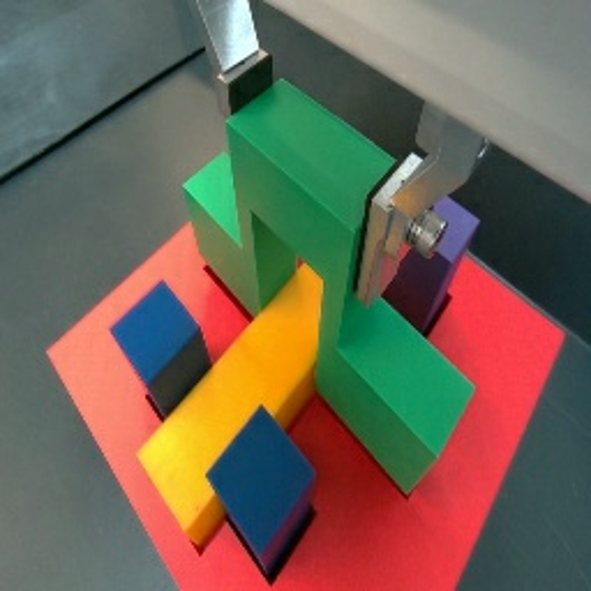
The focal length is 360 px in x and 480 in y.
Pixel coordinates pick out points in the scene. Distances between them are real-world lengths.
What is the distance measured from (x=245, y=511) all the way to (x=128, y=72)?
0.42 metres

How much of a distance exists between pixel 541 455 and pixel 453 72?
25.7cm

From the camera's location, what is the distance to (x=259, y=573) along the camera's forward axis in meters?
0.17

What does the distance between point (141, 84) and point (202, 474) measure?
0.39 meters

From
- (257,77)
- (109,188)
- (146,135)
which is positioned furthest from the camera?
(146,135)

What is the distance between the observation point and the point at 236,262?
0.646 feet

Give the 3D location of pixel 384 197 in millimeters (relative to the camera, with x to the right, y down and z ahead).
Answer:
(28, -22, 106)

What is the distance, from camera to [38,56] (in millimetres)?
373

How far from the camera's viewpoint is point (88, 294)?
0.996 ft

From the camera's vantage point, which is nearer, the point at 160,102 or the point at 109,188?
the point at 109,188

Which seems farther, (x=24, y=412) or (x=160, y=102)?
(x=160, y=102)

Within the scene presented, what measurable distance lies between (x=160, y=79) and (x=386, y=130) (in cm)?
28.0

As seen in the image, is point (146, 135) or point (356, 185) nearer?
point (356, 185)

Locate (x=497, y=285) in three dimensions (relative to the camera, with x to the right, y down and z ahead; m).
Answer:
(0.140, -0.005, 0.240)

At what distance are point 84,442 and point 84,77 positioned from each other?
306mm

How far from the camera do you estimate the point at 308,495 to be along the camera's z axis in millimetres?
145

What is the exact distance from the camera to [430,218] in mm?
106

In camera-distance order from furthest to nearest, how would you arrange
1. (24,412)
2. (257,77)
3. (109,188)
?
(109,188) > (24,412) > (257,77)

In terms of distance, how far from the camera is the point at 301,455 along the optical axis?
140 mm

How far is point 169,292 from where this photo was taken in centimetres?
17.2

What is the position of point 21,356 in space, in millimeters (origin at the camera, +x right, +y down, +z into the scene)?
(-208, 36, 278)

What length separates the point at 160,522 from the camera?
0.18 metres

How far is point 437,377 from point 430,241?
63mm
